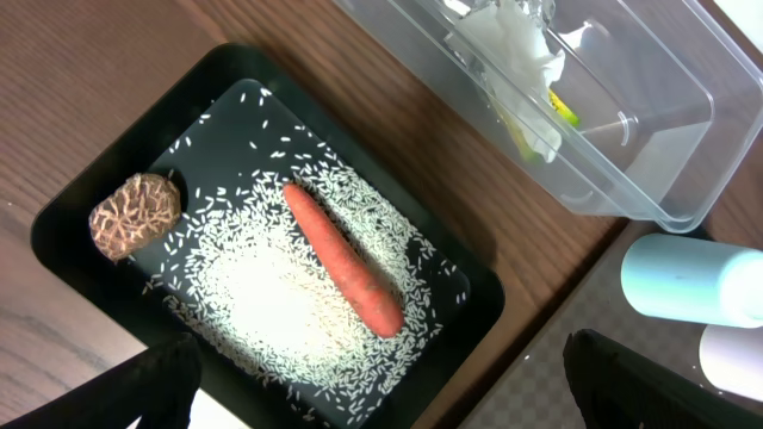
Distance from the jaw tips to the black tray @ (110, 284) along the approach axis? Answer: about 5.8 inches
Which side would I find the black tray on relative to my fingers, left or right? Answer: left
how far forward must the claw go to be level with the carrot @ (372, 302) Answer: about 6.0 inches
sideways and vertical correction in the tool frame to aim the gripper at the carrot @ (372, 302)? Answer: left by 0.3 inches and down by 4.2 inches
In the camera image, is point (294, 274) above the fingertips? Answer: yes
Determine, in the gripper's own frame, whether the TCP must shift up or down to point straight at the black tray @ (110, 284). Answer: down
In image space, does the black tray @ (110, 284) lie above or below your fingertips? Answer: above
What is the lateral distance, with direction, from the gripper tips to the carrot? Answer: left by 0.3 inches
